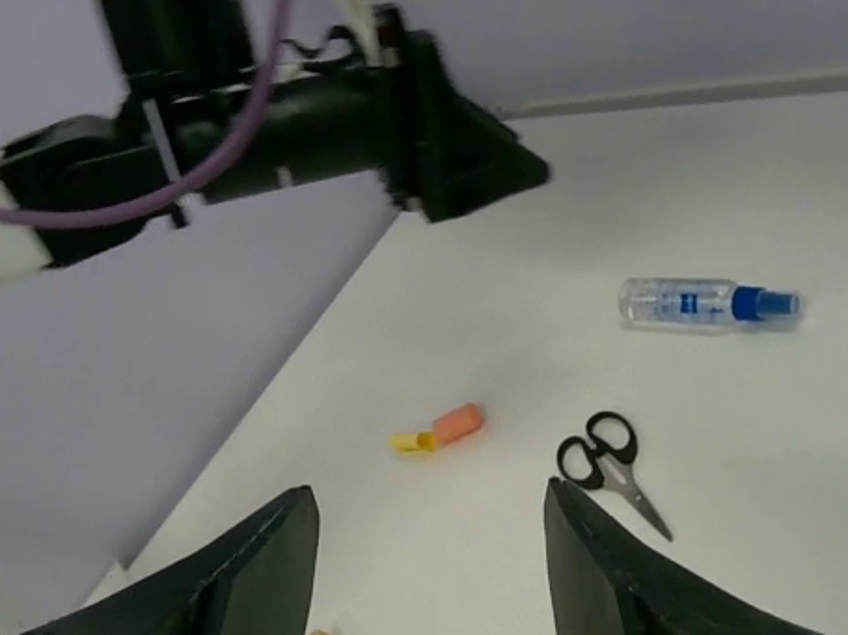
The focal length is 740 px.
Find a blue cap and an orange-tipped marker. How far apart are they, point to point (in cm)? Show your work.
Blue cap: at (753, 304), depth ≈ 47.6 cm
Orange-tipped marker: at (459, 423), depth ≈ 59.6 cm
Difference in the image plane ≈ 20.7 cm
Depth difference = 59.6 − 47.6 = 12.0 cm
Distance = √(difference in the image plane² + depth difference²) = √(20.7² + 12.0²) = 23.9 cm
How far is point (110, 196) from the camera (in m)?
0.365
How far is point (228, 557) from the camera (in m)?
0.102
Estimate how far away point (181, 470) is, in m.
0.862
